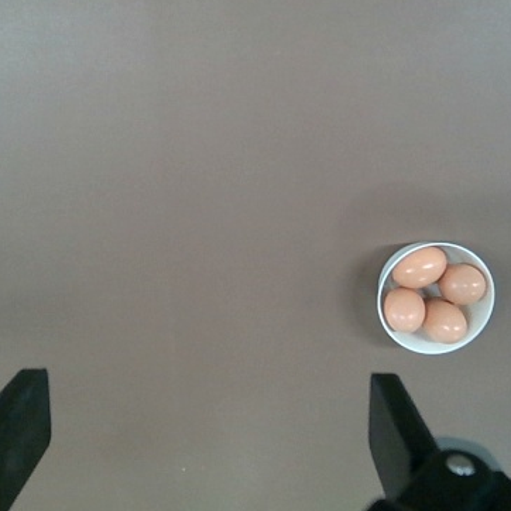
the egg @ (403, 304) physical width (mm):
40
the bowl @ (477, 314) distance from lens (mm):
570
